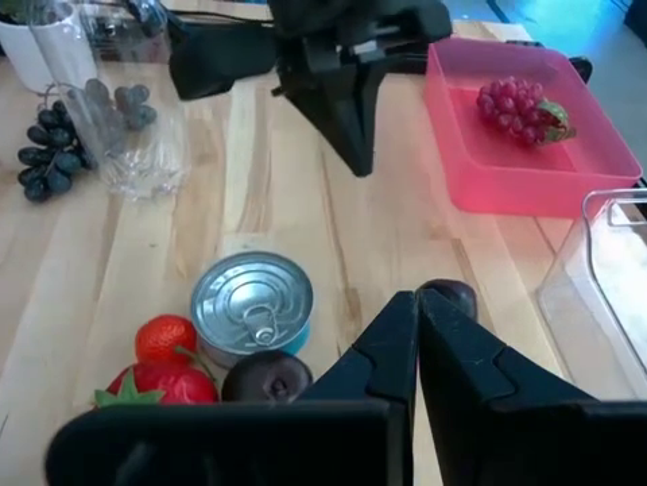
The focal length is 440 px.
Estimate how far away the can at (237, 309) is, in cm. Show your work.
True size ≈ 8.3 cm
Edges: (192, 320), (312, 293)
Size in pixels = sqrt((312 - 192)^2 + (320 - 293)^2) = 123 px
Depth = focal length * true size / size in pixels = 440 * 8.3 / 123 = 29.7 cm
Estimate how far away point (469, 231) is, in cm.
43.4
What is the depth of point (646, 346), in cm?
37.7
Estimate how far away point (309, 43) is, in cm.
24.7
